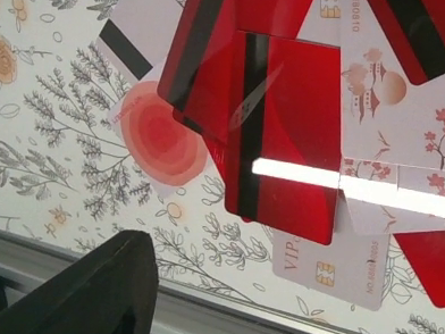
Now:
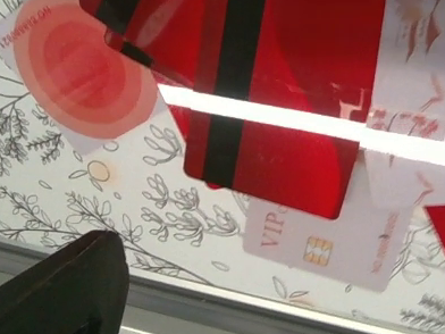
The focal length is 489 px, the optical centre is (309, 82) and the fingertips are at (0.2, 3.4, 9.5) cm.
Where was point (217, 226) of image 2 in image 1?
[254, 253]
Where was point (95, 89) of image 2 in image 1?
[169, 150]
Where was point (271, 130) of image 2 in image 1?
[278, 176]
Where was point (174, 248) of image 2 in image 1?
[226, 271]
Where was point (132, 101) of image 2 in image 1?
[192, 158]
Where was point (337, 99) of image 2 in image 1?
[318, 152]
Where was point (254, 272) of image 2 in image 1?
[283, 292]
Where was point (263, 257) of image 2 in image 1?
[288, 279]
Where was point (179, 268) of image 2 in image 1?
[231, 289]
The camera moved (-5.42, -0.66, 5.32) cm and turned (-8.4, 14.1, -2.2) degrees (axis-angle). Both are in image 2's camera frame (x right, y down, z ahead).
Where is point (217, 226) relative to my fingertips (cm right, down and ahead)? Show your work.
Same point in image 1: (254, 253)
Lens distortion: small
With the camera's turn undone = (254, 253) rotated by (8.4, -14.1, 2.2) degrees = (125, 179)
Shift in x = 125 − 217 = -92 px
Pixels from centre = 125 − 309 = -184 px
Depth = (focal length × move right − pixels from centre × move ahead) ÷ shift = (489 × (-5.42) − (-184) × 5.32) ÷ (-92) = (-2650.38 − (-978.88)) ÷ (-92) = -1671.5 ÷ (-92) = 18.2 cm
Right of the camera = (x − centre x) × depth ÷ focal length = (217 − 309) × 18.2 ÷ 489 = -3.4 cm
Down from the camera = (y − centre y) × depth ÷ focal length = (226 − 82) × 18.2 ÷ 489 = 5.4 cm
From the fingertips = (right, down, depth) − fingertips = (-3.4, 5.4, 18.2) − (0.2, 3.4, 9.5) = (-3.6, 2.0, 8.7) cm
If I closed now, would that point be between the fingertips? no
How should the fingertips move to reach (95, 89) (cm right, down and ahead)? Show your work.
Same point in image 1: (169, 150)
Lens distortion: small
With the camera's turn undone = (169, 150) rotated by (8.4, -14.1, 2.2) degrees = (26, 73)
Shift in x = 26 − 95 = -69 px
Pixels from centre = 26 − 309 = -283 px
Depth = (focal length × move right − pixels from centre × move ahead) ÷ shift = (489 × (-5.42) − (-283) × 5.32) ÷ (-69) = (-2650.38 − (-1505.56)) ÷ (-69) = -1144.82 ÷ (-69) = 16.6 cm
Right of the camera = (x − centre x) × depth ÷ focal length = (95 − 309) × 16.6 ÷ 489 = -7.3 cm
Down from the camera = (y − centre y) × depth ÷ focal length = (89 − 82) × 16.6 ÷ 489 = 0.2 cm
From the fingertips = (right, down, depth) − fingertips = (-7.3, 0.2, 16.6) − (0.2, 3.4, 9.5) = (-7.5, -3.2, 7.1) cm
If I closed now, would that point be between the fingertips? no
